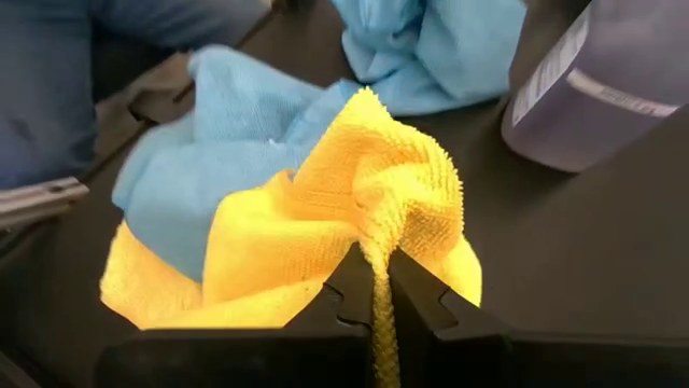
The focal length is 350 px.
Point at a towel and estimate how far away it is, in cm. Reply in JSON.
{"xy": [429, 47], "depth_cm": 31.8}
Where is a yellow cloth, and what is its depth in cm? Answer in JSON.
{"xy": [371, 193], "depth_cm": 11.3}
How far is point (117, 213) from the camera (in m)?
0.284
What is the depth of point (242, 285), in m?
0.128
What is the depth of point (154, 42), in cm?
76.0
